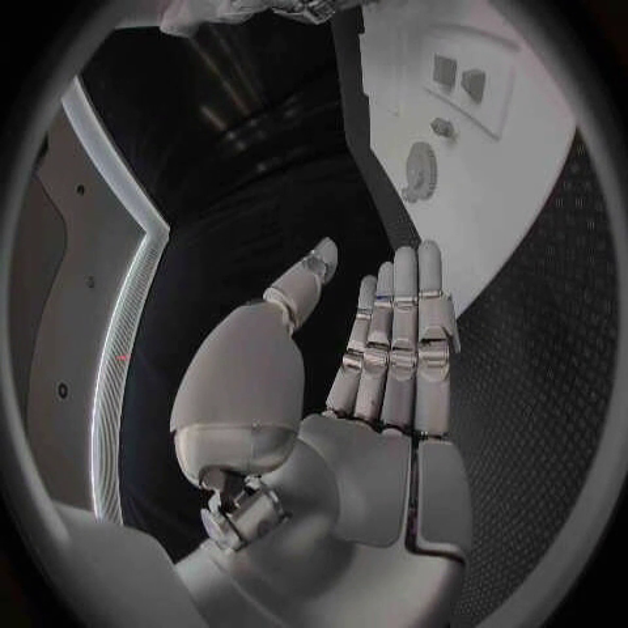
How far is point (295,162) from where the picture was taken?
approx. 1239 millimetres
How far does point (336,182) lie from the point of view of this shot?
approx. 1137 millimetres
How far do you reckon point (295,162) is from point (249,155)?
approx. 368 millimetres
